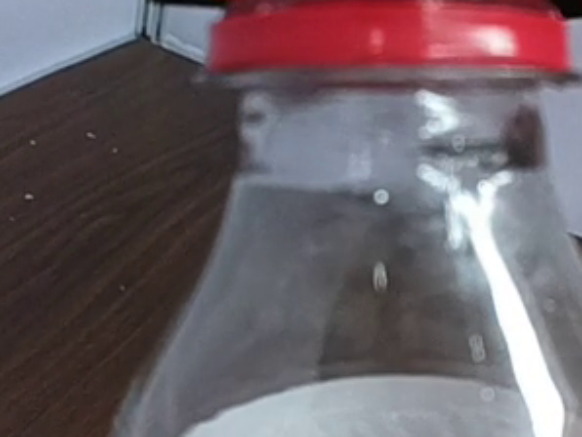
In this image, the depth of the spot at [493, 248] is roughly 55 mm.
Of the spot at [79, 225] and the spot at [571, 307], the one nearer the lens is the spot at [571, 307].
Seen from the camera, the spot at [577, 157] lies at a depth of 689 mm.
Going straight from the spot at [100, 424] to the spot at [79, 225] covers 194 mm.
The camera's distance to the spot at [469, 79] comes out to 52 mm.
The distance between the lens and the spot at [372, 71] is 51 mm.
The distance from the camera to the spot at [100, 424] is 382 mm.
